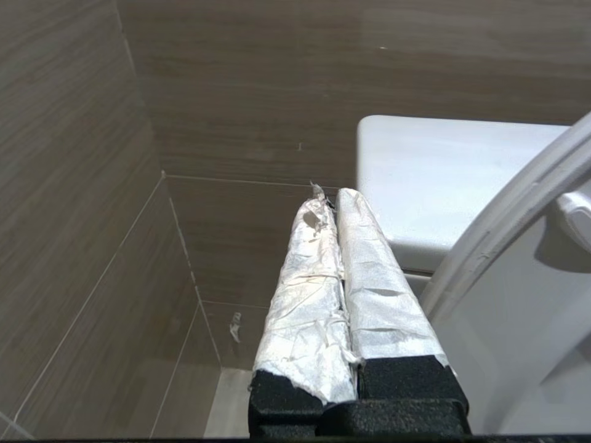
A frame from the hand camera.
Query: Checking: how far is the surface at <491, 304> from my camera right now, in cm?
Result: 23.7 centimeters.
Query: I'd like the distance from the camera to the surface at <494, 230>. [cm]
Result: 21.3 centimeters.
Query: Work out how far the surface at <458, 307> is from the camera's viewpoint. [cm]
Result: 24.4 centimeters.
Query: Checking: how far is the surface at <491, 304> from the surface at <186, 359>, in cm?
Result: 68.6 centimeters.
Query: What is the depth value of the surface at <186, 359>, in cm?
Result: 79.2 centimeters.
